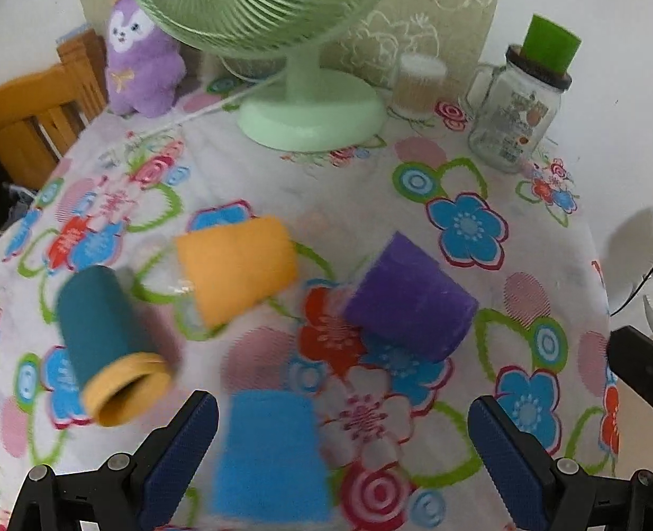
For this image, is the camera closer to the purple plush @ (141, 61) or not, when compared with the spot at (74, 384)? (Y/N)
N
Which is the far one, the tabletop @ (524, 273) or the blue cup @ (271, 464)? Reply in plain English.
Between the tabletop @ (524, 273) and the blue cup @ (271, 464), the one lying at greater depth is the tabletop.
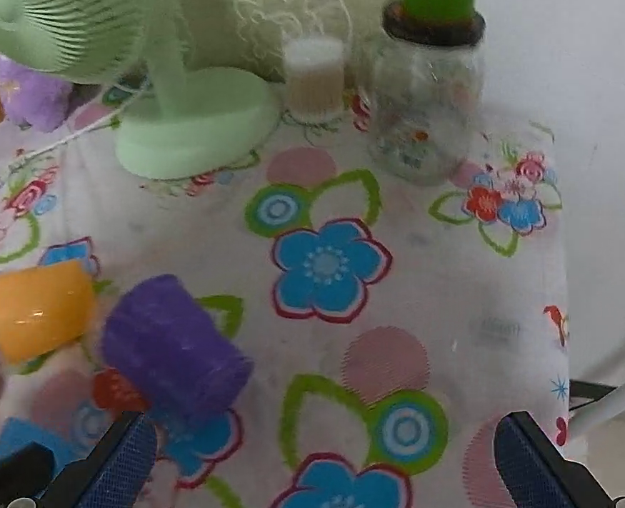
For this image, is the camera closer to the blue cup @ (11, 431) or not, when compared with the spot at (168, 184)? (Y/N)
Y
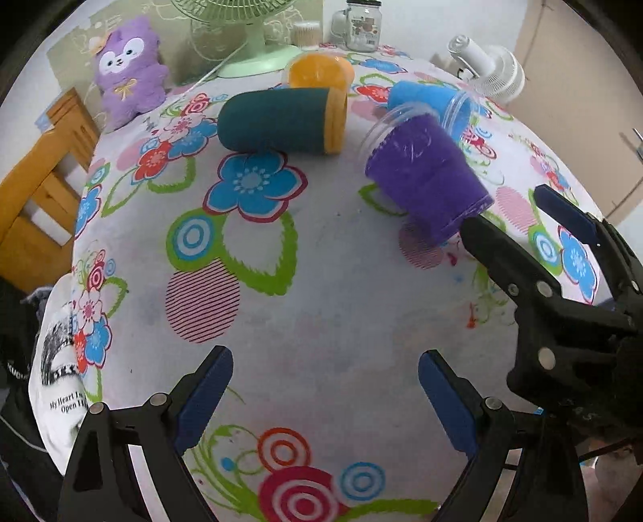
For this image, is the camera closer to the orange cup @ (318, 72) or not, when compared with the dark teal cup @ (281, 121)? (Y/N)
N
